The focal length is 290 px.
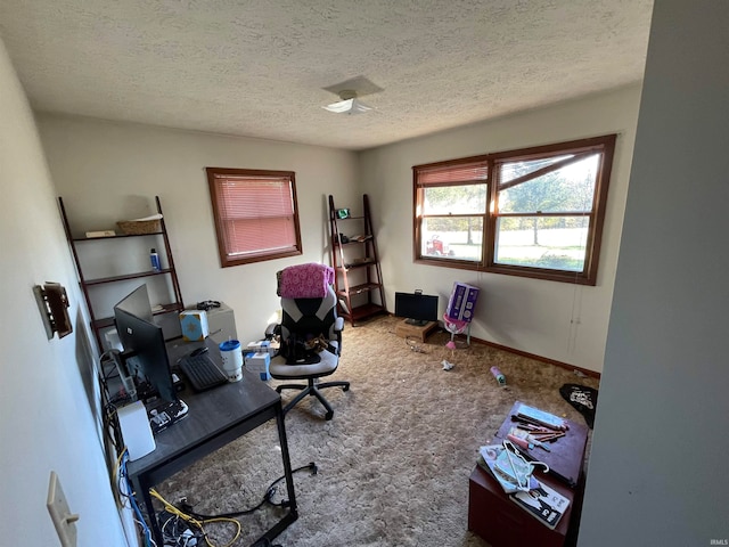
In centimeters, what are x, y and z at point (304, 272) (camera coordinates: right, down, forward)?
(-55, -1, 268)

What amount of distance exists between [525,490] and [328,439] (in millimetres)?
1298

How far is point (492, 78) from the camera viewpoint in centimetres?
198

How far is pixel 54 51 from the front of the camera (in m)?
1.42

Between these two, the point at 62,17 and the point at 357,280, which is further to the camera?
the point at 357,280

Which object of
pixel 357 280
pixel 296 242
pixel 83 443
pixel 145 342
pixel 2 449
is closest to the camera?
pixel 2 449

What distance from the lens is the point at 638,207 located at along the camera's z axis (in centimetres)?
73

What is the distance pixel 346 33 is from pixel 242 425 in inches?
75.3

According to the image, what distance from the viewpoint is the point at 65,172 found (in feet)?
7.51

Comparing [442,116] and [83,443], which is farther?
[442,116]

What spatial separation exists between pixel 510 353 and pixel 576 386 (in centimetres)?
70

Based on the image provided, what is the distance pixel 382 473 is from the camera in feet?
6.06

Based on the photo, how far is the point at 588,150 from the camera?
2482 mm

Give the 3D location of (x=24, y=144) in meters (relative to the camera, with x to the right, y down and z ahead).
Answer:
(-1.52, -0.58, 1.30)

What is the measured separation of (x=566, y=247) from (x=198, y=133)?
12.2ft

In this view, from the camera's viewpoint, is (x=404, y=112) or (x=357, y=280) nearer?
(x=404, y=112)

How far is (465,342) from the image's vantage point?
3492mm

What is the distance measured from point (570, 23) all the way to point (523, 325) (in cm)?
253

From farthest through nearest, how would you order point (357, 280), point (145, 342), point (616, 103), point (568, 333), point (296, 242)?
point (357, 280), point (296, 242), point (568, 333), point (616, 103), point (145, 342)

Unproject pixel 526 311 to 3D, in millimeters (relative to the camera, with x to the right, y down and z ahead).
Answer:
(1694, 398, 3047)

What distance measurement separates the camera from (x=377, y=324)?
415cm

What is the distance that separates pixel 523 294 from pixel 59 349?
11.0 feet

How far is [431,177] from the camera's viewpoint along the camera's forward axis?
3.61m
